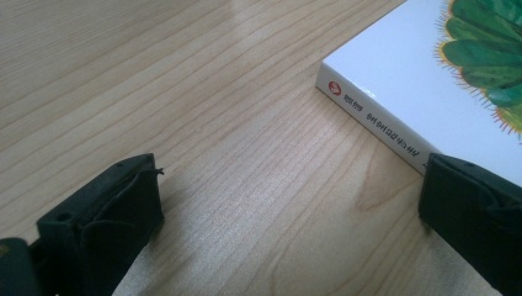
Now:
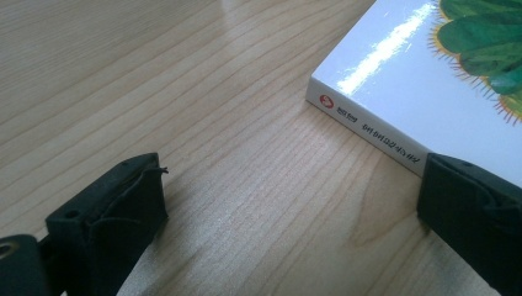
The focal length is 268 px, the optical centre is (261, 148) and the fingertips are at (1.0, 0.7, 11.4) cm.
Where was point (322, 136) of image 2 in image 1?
[326, 122]
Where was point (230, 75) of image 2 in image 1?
[240, 55]
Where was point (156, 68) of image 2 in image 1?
[168, 48]
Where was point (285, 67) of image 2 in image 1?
[292, 47]
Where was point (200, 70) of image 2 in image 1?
[210, 50]
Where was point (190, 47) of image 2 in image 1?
[200, 28]
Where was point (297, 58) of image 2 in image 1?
[304, 39]
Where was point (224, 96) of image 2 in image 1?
[235, 74]
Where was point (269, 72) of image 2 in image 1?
[277, 52]
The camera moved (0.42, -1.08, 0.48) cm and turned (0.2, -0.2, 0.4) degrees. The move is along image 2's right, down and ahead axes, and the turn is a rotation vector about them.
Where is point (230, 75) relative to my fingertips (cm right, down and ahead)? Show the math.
In image 1: (240, 55)
Lens distortion: small
Corrected for the turn = (240, 55) rotated by (-0.2, 0.2, -0.4) degrees = (240, 56)
Parallax in y = 56 - 75 = -19 px
Pixels from centre = 56 - 148 = -92 px
Depth = (focal length * move down - pixels from centre * move ahead) / parallax = (268 * (-1.08) - (-92) * 0.48) / (-19) = (-289.44 - (-44.16)) / (-19) = -245.28 / (-19) = 12.9 cm
Right of the camera = (x - centre x) * depth / focal length = (230 - 261) * 12.9 / 268 = -1.5 cm
Down from the camera = (y - centre y) * depth / focal length = (75 - 148) * 12.9 / 268 = -3.5 cm
From the fingertips = (right, down, depth) - fingertips = (-1.5, -3.5, 12.9) - (1.0, 0.7, 11.4) = (-2.5, -4.2, 1.5) cm
Between the fingers? no
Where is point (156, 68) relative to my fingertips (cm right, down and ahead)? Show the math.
In image 1: (168, 48)
Lens distortion: small
Corrected for the turn = (168, 48) rotated by (-0.2, 0.2, -0.4) degrees = (168, 50)
Parallax in y = 50 - 68 = -18 px
Pixels from centre = 50 - 148 = -98 px
Depth = (focal length * move down - pixels from centre * move ahead) / parallax = (268 * (-1.08) - (-98) * 0.48) / (-18) = (-289.44 - (-47.04)) / (-18) = -242.4 / (-18) = 13.5 cm
Right of the camera = (x - centre x) * depth / focal length = (156 - 261) * 13.5 / 268 = -5.3 cm
Down from the camera = (y - centre y) * depth / focal length = (68 - 148) * 13.5 / 268 = -4.0 cm
From the fingertips = (right, down, depth) - fingertips = (-5.3, -4.0, 13.5) - (1.0, 0.7, 11.4) = (-6.3, -4.7, 2.1) cm
Between the fingers? no
